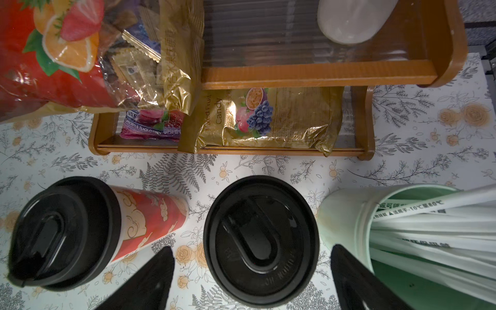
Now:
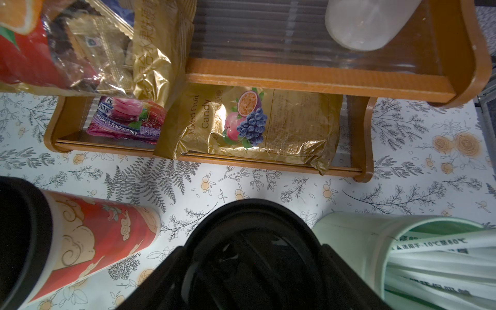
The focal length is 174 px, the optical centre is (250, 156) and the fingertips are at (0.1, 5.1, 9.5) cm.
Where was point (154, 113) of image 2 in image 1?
[174, 114]
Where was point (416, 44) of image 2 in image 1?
[404, 31]
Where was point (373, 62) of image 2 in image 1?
[365, 52]
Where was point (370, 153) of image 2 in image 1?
[371, 133]
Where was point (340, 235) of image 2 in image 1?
[339, 207]
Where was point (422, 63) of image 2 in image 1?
[410, 48]
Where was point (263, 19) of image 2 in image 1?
[263, 24]
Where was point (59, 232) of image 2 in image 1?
[124, 213]
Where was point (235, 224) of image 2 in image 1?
[242, 193]
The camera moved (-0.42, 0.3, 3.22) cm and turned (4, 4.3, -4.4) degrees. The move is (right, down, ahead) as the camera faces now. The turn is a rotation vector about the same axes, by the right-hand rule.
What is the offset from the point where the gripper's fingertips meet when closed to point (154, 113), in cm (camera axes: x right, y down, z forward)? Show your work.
Same point in image 1: (174, 114)
Lens distortion: small
With the camera's turn undone = (174, 114) rotated by (-4, -4.3, 4.4) degrees = (162, 119)
Shift in x = 162 - 154 = 8 px, too small to triangulate
Depth by eye: about 27.7 cm
Right of the camera: about -15.3 cm
Down from the camera: about -6.4 cm
From the fingertips = (right, down, depth) - fingertips = (-15.3, -6.4, 27.7) - (0.1, 5.1, 9.5) = (-15.4, -11.5, 18.2) cm
Between the fingers? no
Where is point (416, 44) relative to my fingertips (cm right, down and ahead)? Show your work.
Same point in image 1: (404, 31)
Lens distortion: small
With the camera's turn undone = (404, 31) rotated by (-4, -4.3, 4.4) degrees = (384, 66)
Shift in x = 384 - 416 = -32 px
Pixels from centre = 384 - 250 = 134 px
Depth = (focal length * move right - pixels from centre * move ahead) / shift = (174 * (-0.42) - 134 * 3.22) / (-32) = (-73.08 - 431.48) / (-32) = -504.56 / (-32) = 15.8 cm
Right of the camera: about 15.1 cm
Down from the camera: about -9.5 cm
From the fingertips = (right, down, depth) - fingertips = (15.1, -9.5, 15.8) - (0.1, 5.1, 9.5) = (15.0, -14.6, 6.3) cm
Between the fingers? no
